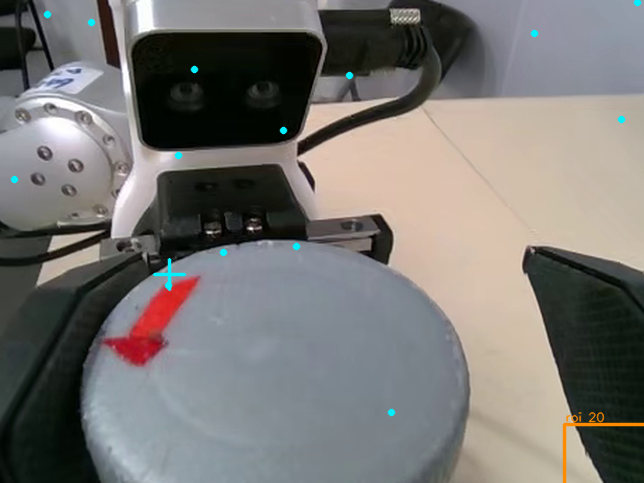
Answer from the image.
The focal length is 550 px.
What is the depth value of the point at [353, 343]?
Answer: 7.0 centimetres from the camera.
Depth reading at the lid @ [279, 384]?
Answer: The depth is 6.5 centimetres.
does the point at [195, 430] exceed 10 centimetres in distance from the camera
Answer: no
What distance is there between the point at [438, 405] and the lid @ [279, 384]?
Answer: About 1.9 centimetres apart.
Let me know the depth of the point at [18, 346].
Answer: Estimated at 6.1 centimetres.
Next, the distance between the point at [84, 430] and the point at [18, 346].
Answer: That's roughly 1.2 centimetres.
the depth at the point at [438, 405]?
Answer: It's about 6.5 centimetres away.
